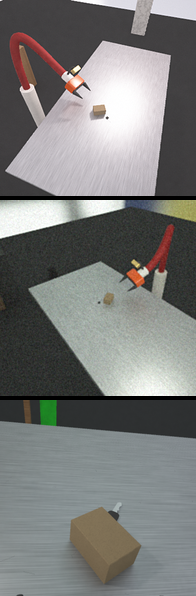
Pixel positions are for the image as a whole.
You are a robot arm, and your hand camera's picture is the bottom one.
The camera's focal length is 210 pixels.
[INFO] the box at (103, 543) range from camera: 229 millimeters
[INFO] camera-nearest of the spot at (162, 546) and the spot at (76, 438): The spot at (162, 546)
[INFO] which nearer the spot at (80, 477) vs the key at (115, 511): The key at (115, 511)
